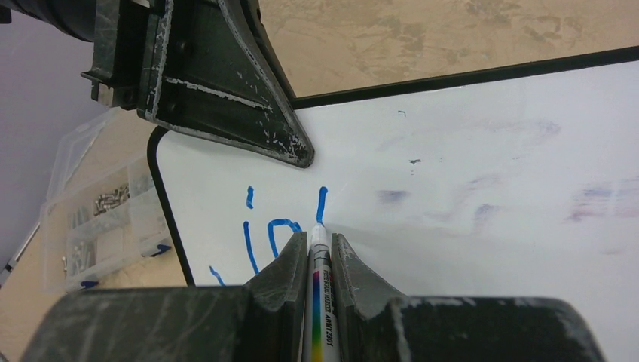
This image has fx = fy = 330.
Which has the larger distance to the camera, the white marker at <319, 302> or the whiteboard at <467, 151>? Answer in a sentence.
Given the white marker at <319, 302> and the whiteboard at <467, 151>, the farther one from the lens is the whiteboard.
Any idea how far the white marker at <319, 302> is from the whiteboard at <467, 151>? Answer in a sentence.
The white marker at <319, 302> and the whiteboard at <467, 151> are 10.7 centimeters apart.
Pick the farther one: the point at <478, 213> or the point at <109, 251>. Answer in a sentence.
Of the point at <478, 213> and the point at <109, 251>, the camera is farther from the point at <109, 251>.
